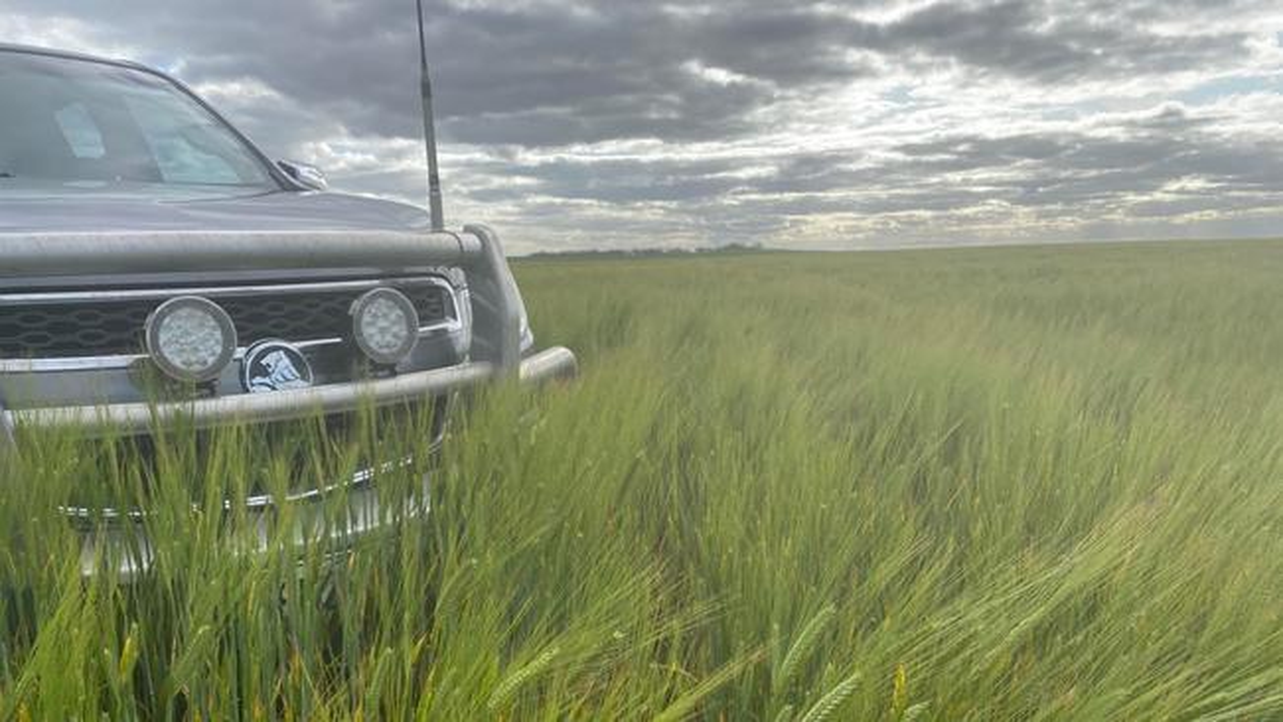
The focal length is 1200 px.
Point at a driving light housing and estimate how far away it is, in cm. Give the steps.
Location: (190, 338)
Edges: (149, 318), (231, 358)
Apparent size = sqrt((231 - 149)**2 + (358 - 318)**2) = 91 px
Actual size ~ 18.0 cm
Depth = focal length * actual size / apparent size = 1200 * 18.0 / 91 = 237.4 cm
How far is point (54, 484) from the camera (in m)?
1.886
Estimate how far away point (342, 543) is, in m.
1.945
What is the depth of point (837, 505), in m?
2.240
